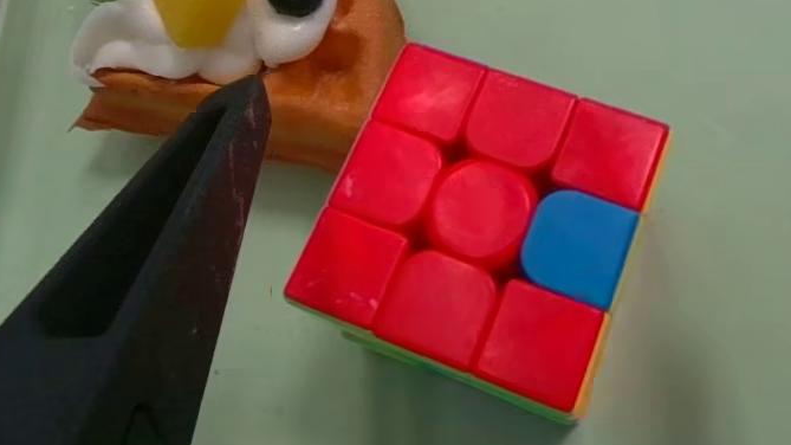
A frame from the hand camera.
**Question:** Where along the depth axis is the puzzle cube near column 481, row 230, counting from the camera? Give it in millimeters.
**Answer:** 138 mm

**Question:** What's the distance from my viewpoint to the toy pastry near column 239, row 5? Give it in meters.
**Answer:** 0.170 m

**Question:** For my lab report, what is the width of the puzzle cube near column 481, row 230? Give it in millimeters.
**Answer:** 56 mm

